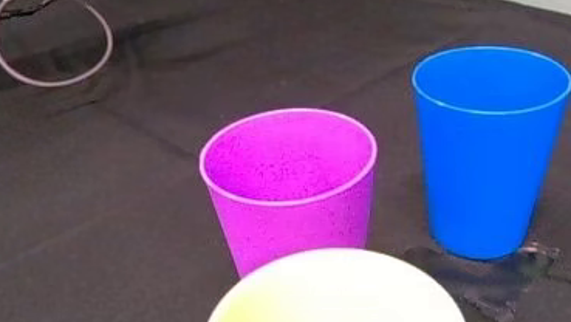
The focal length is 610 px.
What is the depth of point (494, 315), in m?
0.251
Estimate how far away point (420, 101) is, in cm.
25.0
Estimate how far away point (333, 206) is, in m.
0.198
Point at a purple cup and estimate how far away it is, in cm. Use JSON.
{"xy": [290, 186], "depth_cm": 26.1}
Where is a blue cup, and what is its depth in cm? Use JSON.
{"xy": [491, 149], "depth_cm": 23.8}
